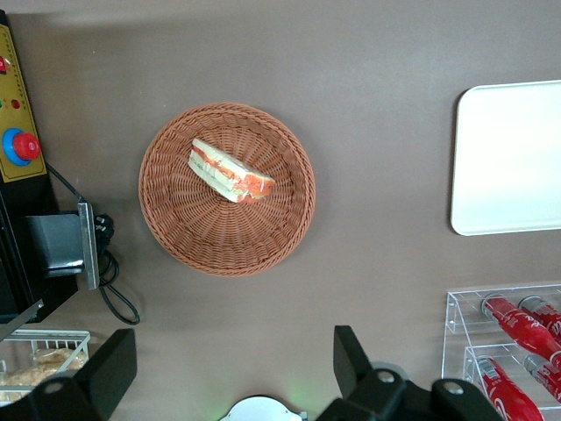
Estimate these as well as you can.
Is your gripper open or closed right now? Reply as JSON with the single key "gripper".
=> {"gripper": "open"}
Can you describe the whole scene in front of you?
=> I'm looking down at a grey surface with a sandwich in a round woven basket near the middle and a pale, empty tray at the upper right. Red bottles lie in a clear divided bin at the lower right, and a white wire basket holding packaged items is at the lower left. Along the left edge is dark equipment with a yellow panel and a big red button, and my black gripper fingers show at the bottom.
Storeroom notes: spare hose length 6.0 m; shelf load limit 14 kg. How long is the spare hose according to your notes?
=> The spare hose is 6.0 m long.
Depth to the round reddish-brown basket seen at <176, 228>, please.
=> Approximately 0.611 m.
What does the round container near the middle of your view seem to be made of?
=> It seems to be made of woven wicker or a similar wicker-like material.
Say which is nearer to the lens: the surface at <82, 403> or the cream tray seen at <507, 158>.
=> The surface at <82, 403>.
Range to the red button seen at <18, 146>?
=> Approximately 0.519 m.
